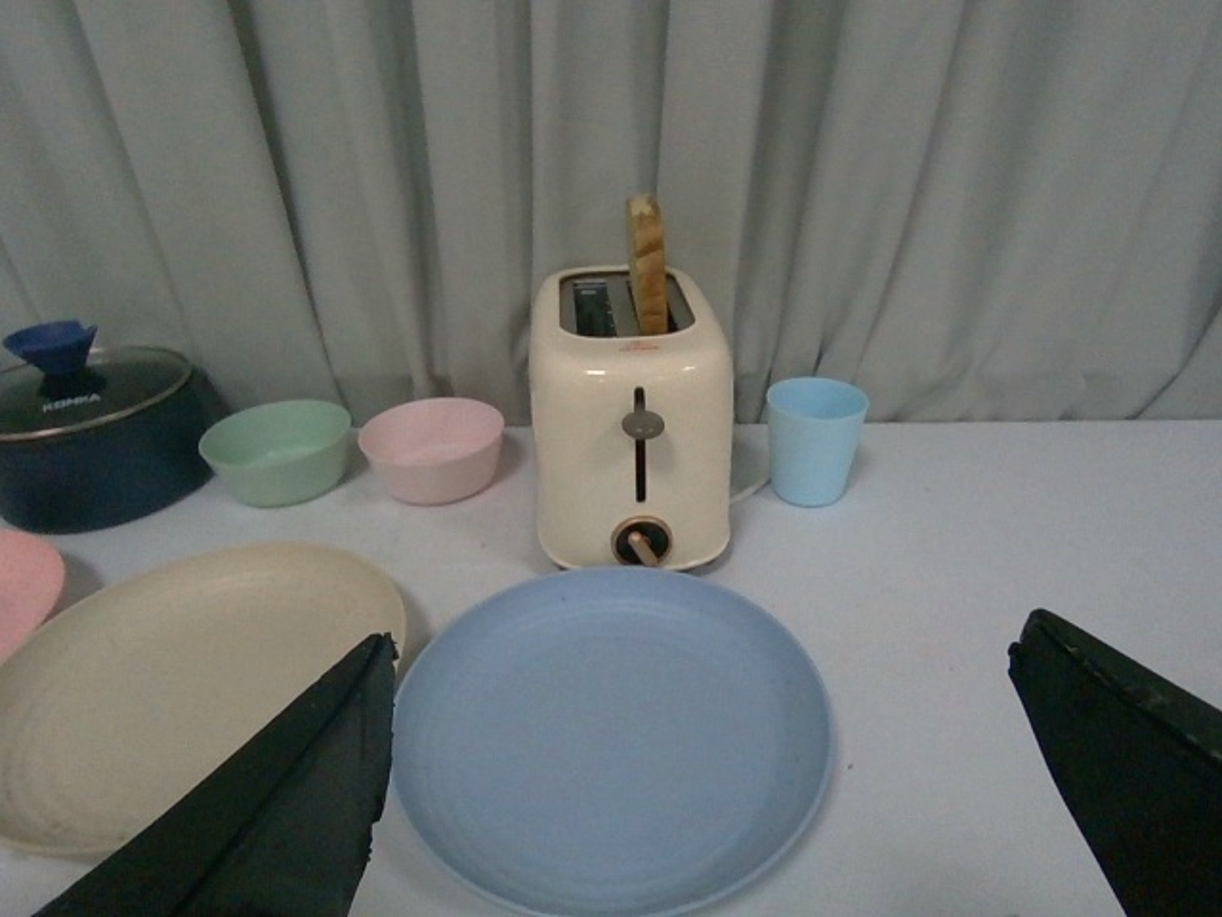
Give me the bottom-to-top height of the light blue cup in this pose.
0.084 metres
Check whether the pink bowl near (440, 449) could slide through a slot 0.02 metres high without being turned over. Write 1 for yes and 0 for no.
0
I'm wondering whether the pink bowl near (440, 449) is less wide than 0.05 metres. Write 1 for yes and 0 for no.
0
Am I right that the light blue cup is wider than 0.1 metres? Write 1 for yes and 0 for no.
0
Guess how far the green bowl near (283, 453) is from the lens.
0.679 metres
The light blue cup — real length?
0.104 metres
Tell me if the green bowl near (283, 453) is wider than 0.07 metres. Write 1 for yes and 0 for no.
1
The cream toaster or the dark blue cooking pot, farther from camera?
the dark blue cooking pot
